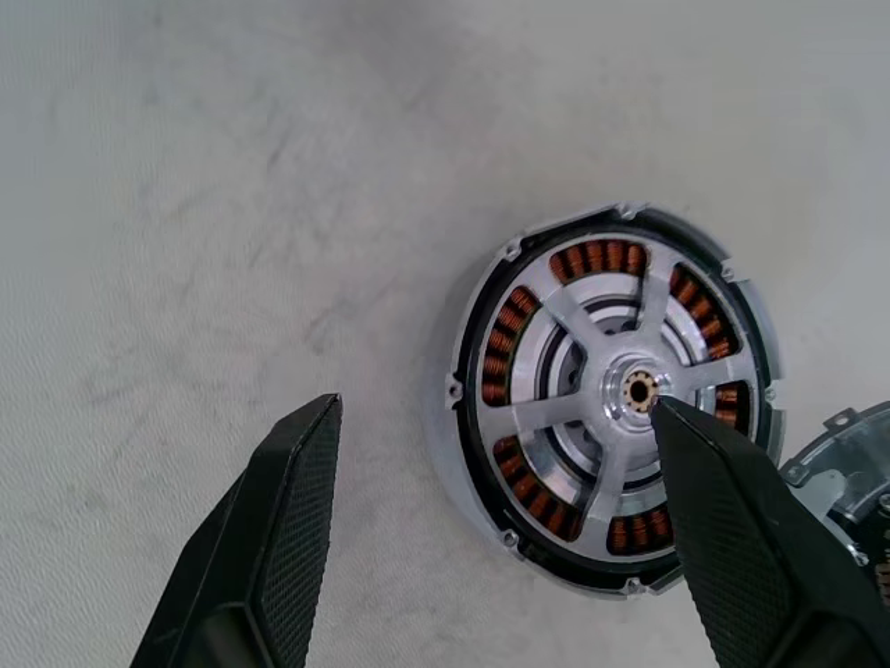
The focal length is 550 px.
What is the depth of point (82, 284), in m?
0.128
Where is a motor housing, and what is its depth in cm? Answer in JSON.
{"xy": [608, 404], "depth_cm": 13.3}
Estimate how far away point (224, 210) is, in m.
0.138
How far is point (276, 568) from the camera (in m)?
0.067
